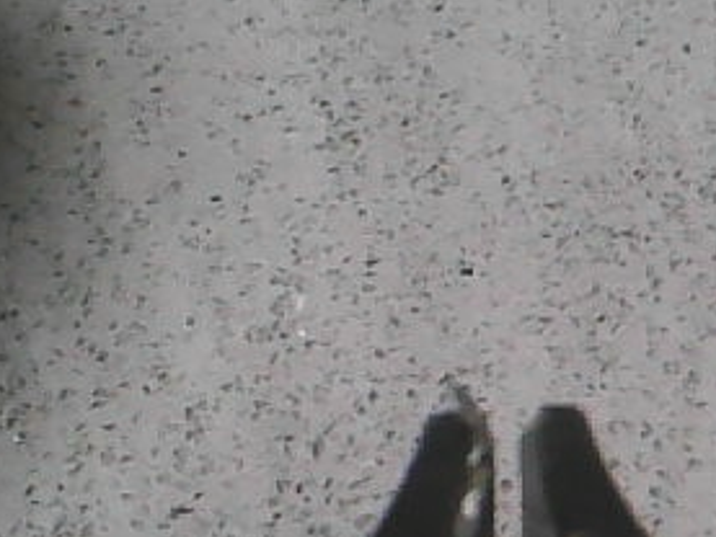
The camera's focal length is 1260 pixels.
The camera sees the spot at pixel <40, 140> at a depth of 303 mm.
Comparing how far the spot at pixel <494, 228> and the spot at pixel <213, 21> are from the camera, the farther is the spot at pixel <213, 21>.
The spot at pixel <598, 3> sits 314 mm from the camera.
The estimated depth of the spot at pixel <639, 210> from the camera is 273 mm.
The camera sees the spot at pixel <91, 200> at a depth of 290 mm.
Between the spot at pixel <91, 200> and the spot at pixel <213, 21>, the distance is 61 mm.
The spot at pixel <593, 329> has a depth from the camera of 256 mm.
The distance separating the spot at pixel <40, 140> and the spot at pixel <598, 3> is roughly 140 mm.
